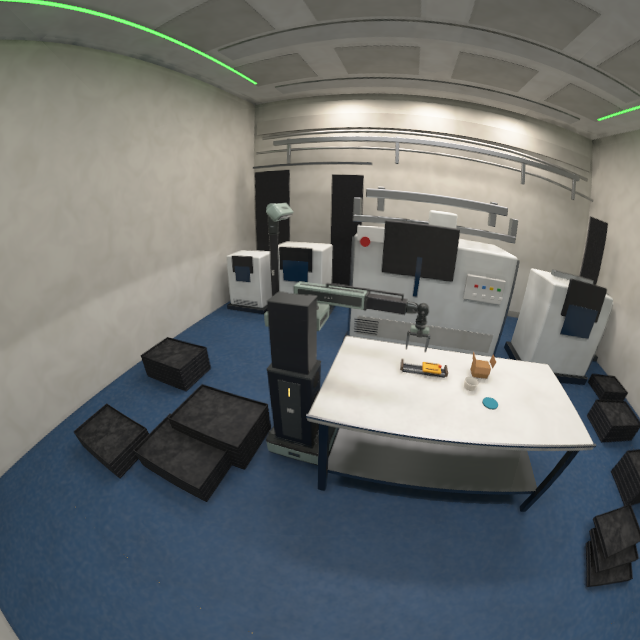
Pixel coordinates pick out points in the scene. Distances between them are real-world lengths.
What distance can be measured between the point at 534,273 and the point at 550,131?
3.27 meters

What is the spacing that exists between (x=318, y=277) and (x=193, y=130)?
10.262ft

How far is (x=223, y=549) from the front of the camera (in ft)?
4.16

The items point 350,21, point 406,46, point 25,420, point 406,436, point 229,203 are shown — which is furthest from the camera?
point 229,203

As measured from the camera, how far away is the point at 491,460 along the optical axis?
1.62 m

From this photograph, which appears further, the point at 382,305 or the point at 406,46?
the point at 406,46

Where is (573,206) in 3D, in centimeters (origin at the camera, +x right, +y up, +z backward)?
(495.2, 221.7, -340.1)

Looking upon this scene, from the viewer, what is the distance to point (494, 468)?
1.55 meters

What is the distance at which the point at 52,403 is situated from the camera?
72.93 inches

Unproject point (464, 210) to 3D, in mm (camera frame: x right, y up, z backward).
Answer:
(2649, 2007, -4283)

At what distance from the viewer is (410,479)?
5.172 ft

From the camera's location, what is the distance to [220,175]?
13.651 ft

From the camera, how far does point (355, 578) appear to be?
3.720 feet

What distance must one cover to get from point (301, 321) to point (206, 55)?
12.392 feet

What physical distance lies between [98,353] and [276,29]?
4.32 m

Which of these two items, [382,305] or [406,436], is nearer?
[406,436]

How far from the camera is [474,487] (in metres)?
1.44

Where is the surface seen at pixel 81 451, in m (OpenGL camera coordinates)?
(-2.287, -1.261, -1.709)

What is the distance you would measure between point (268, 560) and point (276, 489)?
0.58 metres

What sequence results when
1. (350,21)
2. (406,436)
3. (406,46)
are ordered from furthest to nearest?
(406,46), (350,21), (406,436)

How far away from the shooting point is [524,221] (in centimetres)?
394.2

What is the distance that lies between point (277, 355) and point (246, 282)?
3.18 m

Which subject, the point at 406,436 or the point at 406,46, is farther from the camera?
the point at 406,46
